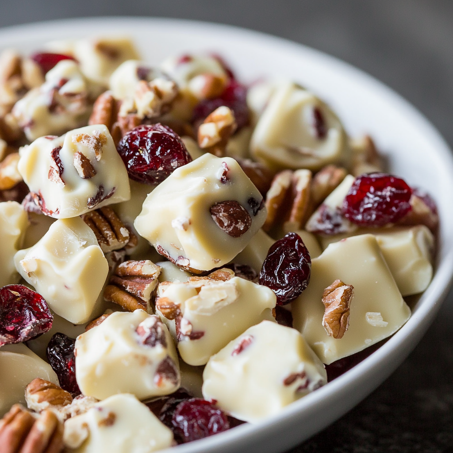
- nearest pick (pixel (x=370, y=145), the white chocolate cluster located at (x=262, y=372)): The white chocolate cluster located at (x=262, y=372).
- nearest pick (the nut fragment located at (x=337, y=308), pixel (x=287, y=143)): The nut fragment located at (x=337, y=308).
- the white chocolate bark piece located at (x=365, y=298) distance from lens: 0.163 m.
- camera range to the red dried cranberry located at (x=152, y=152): 0.163 m.
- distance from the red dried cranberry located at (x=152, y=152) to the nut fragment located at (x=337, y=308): 0.049 m.
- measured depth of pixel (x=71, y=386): 0.156 m.
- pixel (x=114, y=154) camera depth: 0.164 m.
